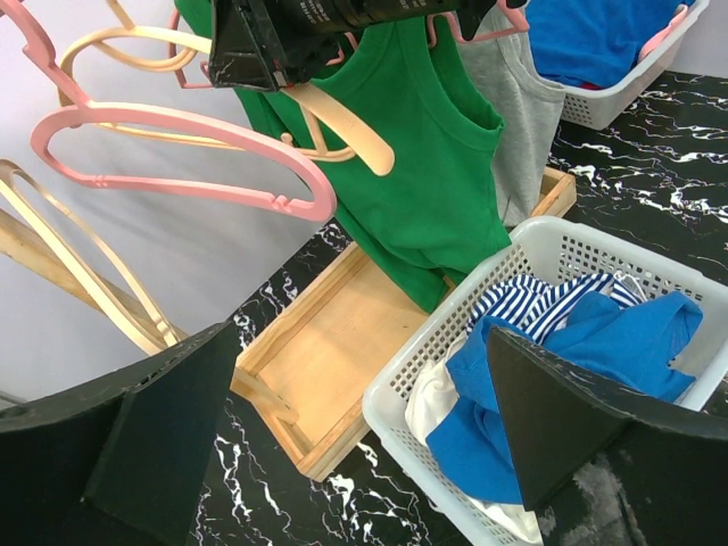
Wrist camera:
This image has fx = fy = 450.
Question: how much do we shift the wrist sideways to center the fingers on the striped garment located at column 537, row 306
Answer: 19.2 cm to the right

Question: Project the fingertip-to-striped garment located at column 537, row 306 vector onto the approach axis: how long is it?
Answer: 21.4 cm

